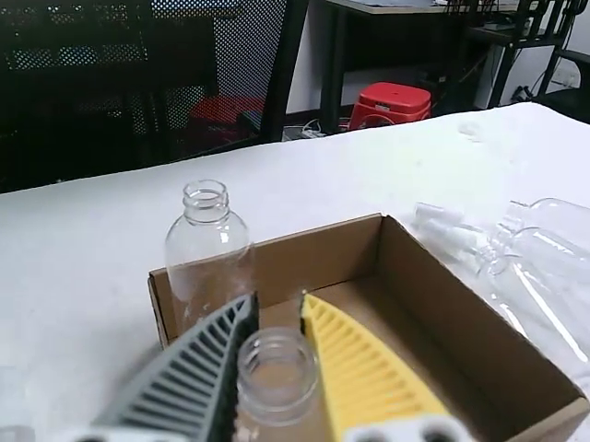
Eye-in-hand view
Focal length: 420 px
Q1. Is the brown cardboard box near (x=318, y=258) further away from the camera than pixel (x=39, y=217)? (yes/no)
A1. no

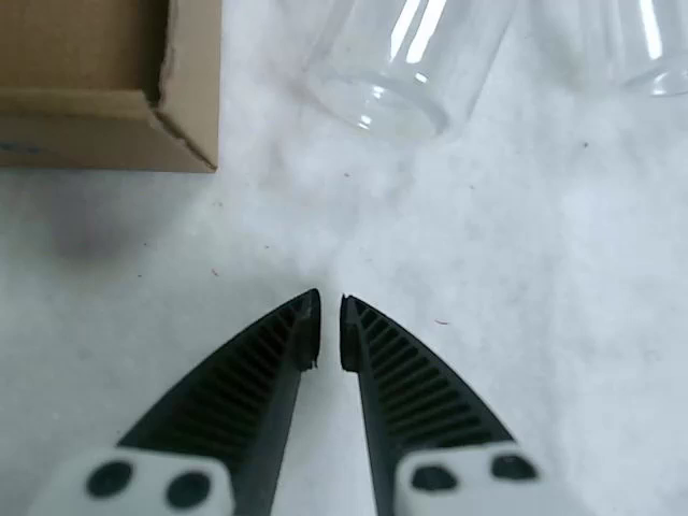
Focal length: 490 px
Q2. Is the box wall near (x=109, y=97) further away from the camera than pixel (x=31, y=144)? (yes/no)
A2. no

